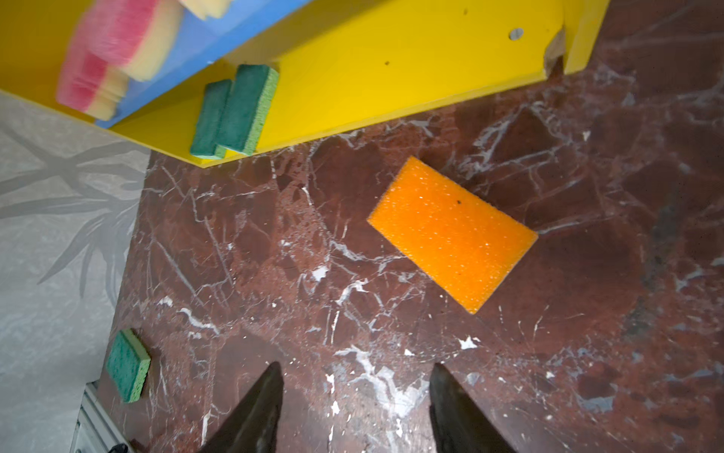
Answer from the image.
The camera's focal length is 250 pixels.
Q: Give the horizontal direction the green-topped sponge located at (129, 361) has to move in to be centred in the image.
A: Right.
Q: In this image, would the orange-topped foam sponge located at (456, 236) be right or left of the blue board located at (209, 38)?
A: Right.
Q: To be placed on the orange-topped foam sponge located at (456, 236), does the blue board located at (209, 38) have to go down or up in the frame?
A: Down.
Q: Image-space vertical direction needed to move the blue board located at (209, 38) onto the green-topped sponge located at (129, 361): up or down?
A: Down.
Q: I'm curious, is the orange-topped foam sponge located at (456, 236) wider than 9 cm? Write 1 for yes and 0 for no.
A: 0
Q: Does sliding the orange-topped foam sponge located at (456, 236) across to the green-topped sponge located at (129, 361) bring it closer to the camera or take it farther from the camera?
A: Farther.
